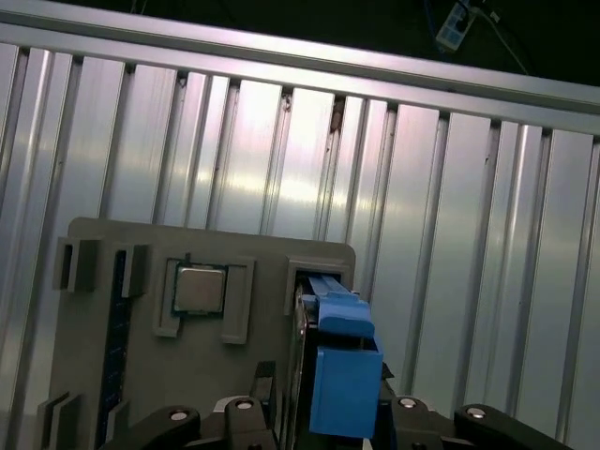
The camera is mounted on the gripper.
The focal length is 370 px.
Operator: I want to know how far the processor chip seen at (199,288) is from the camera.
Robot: 25.6 centimetres
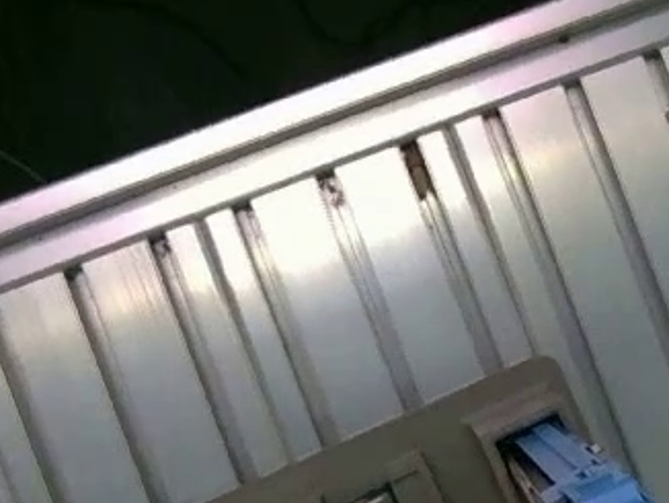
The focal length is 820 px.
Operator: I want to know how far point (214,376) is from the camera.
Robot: 37.2 centimetres
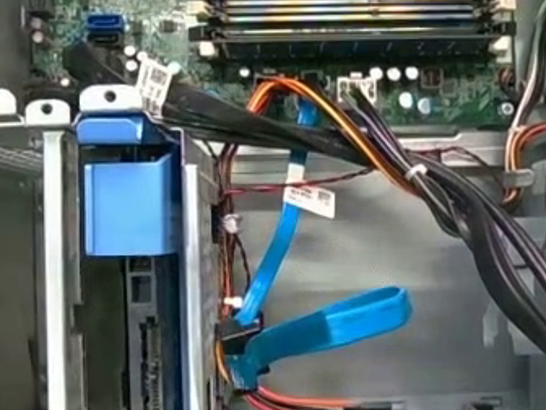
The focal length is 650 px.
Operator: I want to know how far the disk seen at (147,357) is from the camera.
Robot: 18.7 centimetres
